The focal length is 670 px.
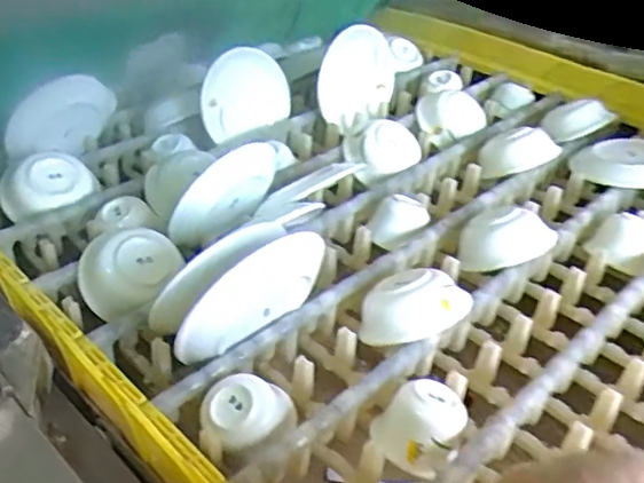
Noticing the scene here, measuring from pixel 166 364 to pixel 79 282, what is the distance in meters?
0.142

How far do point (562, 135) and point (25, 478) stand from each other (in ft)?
2.769

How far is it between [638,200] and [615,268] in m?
0.185

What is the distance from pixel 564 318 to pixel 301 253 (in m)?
0.299

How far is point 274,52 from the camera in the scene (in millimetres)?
1176

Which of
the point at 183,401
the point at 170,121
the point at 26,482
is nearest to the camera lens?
the point at 183,401

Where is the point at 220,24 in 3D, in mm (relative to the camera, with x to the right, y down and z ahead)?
(-159, -341, 1060)

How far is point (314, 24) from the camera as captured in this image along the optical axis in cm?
120.5

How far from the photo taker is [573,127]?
0.975m

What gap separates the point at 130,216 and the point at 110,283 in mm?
126

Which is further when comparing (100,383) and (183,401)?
(183,401)

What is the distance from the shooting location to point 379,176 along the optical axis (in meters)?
0.904

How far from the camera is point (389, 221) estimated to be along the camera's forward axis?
798mm

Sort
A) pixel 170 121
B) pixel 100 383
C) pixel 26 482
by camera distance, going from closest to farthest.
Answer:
pixel 100 383, pixel 26 482, pixel 170 121

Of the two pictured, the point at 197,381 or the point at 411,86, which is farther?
the point at 411,86

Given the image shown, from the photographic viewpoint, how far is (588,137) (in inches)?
38.66

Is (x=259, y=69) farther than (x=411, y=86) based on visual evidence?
No

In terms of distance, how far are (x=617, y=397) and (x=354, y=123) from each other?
0.586 m

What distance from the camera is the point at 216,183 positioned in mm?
695

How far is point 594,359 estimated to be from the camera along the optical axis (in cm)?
66.5

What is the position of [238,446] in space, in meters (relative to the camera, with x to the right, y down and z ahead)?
(-0.066, 0.164, 0.536)

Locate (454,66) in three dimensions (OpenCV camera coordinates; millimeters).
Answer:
(238, -314, 1212)

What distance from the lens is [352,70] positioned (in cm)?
101.2
